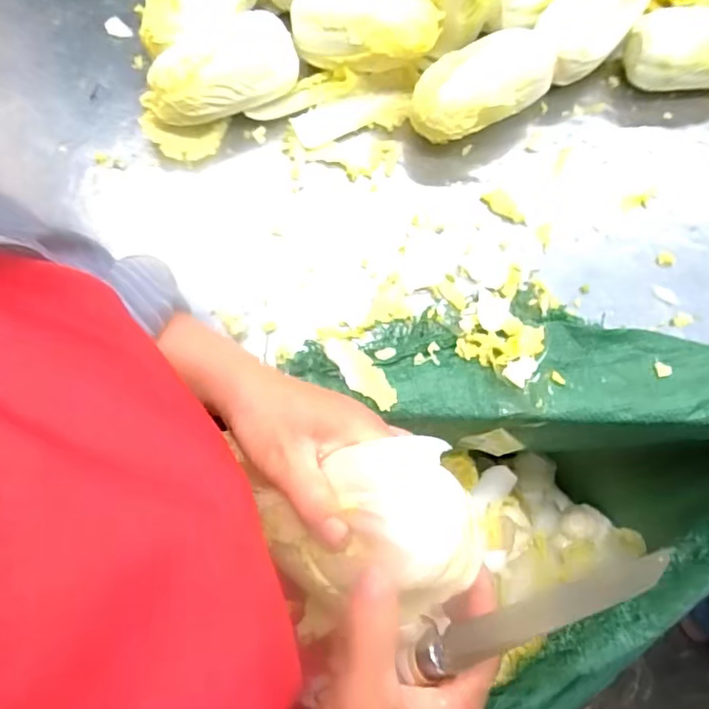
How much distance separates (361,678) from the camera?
0.825 feet

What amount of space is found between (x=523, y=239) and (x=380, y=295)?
14.2 cm

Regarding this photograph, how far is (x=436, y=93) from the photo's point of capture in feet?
1.660

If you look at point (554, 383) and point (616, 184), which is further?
point (616, 184)

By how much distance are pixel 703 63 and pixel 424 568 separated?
54.4 cm

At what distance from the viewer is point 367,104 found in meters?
0.555

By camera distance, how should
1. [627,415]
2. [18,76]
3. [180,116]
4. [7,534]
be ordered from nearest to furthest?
[7,534], [627,415], [180,116], [18,76]

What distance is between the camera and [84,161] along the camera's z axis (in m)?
0.529

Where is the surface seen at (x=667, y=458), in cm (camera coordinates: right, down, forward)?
(32.2, 10.7, 60.3)

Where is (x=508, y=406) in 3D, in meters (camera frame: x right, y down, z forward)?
(0.117, 0.040, 0.448)

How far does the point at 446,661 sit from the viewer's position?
0.862 ft

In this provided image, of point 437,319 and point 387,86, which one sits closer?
point 437,319

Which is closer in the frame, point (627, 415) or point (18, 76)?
point (627, 415)

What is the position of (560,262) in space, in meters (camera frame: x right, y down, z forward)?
(0.182, -0.081, 0.521)

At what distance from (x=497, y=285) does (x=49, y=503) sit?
0.421 metres

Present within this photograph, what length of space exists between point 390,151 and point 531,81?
0.440 ft

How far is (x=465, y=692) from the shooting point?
26.2 centimetres

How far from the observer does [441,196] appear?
541mm

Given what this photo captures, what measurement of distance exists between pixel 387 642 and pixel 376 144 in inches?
17.09

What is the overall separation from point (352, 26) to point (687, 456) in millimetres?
509

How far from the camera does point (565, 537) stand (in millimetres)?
719

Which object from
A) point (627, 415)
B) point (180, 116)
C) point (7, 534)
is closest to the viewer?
point (7, 534)

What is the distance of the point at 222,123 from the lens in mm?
532
